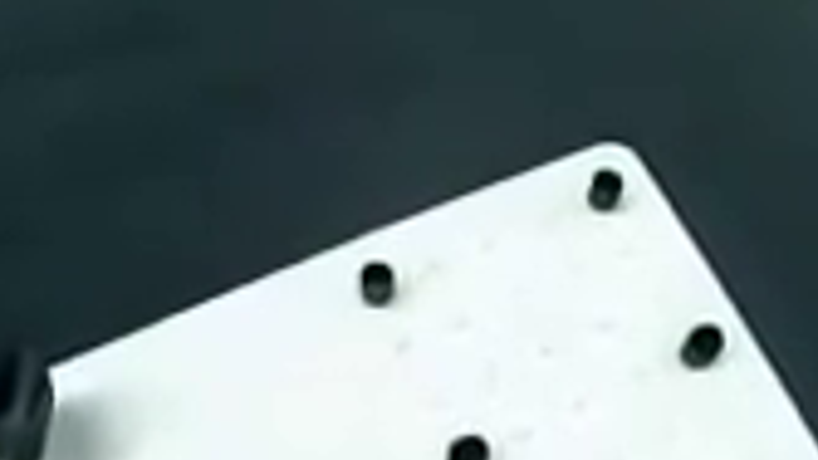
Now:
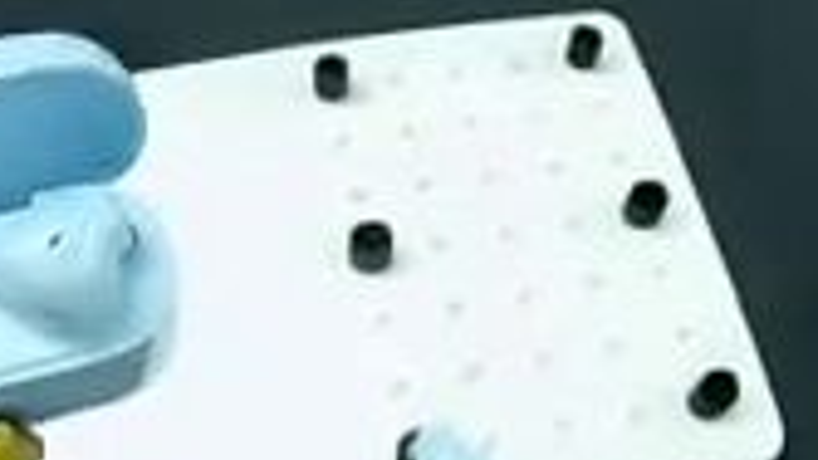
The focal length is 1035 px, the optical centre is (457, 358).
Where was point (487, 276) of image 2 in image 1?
[574, 455]
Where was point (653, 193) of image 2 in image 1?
[708, 335]
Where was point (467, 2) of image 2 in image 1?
[479, 159]
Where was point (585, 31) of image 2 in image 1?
[602, 174]
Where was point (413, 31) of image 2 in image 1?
[439, 208]
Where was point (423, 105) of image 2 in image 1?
[469, 288]
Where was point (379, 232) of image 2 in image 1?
[474, 446]
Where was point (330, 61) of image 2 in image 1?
[373, 268]
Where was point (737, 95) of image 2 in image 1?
[749, 192]
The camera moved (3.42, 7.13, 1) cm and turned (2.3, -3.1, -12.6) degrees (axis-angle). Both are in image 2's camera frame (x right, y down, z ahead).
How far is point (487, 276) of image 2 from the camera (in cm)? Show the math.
Same point in image 1: (574, 455)
Lens distortion: small
Without the rotation = (574, 455) rotated by (-2.3, 3.1, 12.6) degrees = (602, 527)
Shift in y = 527 - 276 = 251 px
Pixels from centre = 527 - 358 = 169 px
Depth = (focal length * move down - pixels from centre * move ahead) / shift = (1035 * 7.13 - 169 * 1) / 251 = (7379.55 - 169) / 251 = 7210.55 / 251 = 28.7 cm
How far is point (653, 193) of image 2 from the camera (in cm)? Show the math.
Same point in image 1: (708, 335)
Lens distortion: small
Without the rotation = (708, 335) rotated by (-2.3, 3.1, 12.6) degrees = (762, 439)
Shift in y = 439 - 193 = 246 px
Pixels from centre = 439 - 358 = 81 px
Depth = (focal length * move down - pixels from centre * move ahead) / shift = (1035 * 7.13 - 81 * 1) / 246 = (7379.55 - 81) / 246 = 7298.55 / 246 = 29.7 cm
